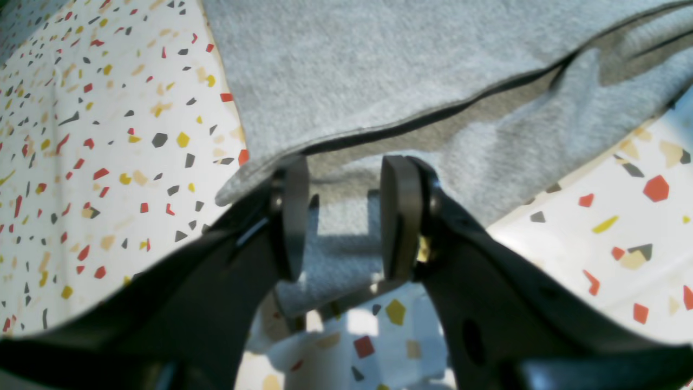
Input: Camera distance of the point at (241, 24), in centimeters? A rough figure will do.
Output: 25cm
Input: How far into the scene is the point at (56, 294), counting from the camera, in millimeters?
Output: 212mm
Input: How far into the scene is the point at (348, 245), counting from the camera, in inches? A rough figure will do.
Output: 7in
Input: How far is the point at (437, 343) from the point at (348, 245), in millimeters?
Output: 67mm
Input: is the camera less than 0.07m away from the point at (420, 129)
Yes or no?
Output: No
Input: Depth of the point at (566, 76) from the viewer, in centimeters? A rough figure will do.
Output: 15cm
